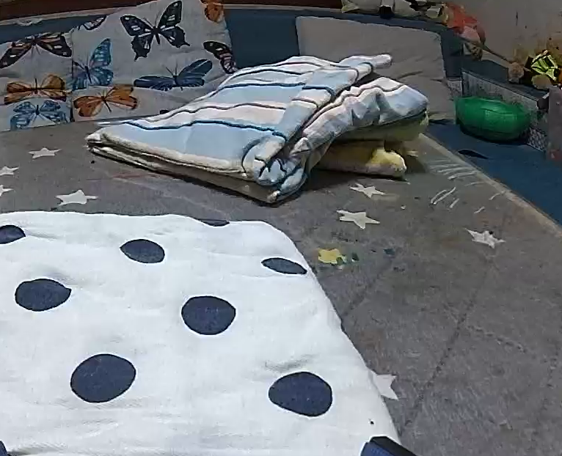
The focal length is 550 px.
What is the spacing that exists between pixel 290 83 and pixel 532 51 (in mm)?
1946

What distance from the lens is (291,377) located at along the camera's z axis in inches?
6.89

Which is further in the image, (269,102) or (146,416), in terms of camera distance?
(269,102)

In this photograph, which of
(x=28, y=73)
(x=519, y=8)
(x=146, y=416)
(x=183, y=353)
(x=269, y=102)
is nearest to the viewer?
(x=146, y=416)

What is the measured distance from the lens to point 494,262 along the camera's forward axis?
321mm

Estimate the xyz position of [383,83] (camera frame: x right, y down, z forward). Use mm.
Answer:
(87, -120, 436)

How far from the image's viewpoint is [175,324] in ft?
0.628

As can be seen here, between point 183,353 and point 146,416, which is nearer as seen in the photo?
point 146,416

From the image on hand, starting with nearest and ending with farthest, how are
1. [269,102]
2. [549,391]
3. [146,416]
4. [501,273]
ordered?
[146,416]
[549,391]
[501,273]
[269,102]

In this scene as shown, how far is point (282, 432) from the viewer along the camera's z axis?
0.151 meters

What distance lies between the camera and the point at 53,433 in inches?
5.42

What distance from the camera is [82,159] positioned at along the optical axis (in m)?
0.443

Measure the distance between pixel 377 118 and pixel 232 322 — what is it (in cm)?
26.5

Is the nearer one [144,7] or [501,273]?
[501,273]

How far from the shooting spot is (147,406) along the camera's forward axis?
0.495 feet

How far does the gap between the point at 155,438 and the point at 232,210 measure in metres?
0.228

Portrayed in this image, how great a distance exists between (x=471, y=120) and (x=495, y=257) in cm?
156.8

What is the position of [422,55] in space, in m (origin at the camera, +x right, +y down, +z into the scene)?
(0.571, -0.687, 2.040)

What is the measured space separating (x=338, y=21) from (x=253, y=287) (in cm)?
193.1

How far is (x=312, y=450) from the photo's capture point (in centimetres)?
14.4

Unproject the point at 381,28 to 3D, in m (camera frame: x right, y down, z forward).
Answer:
(0.408, -0.772, 1.997)

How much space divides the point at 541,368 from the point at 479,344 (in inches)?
1.32

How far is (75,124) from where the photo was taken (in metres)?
0.547
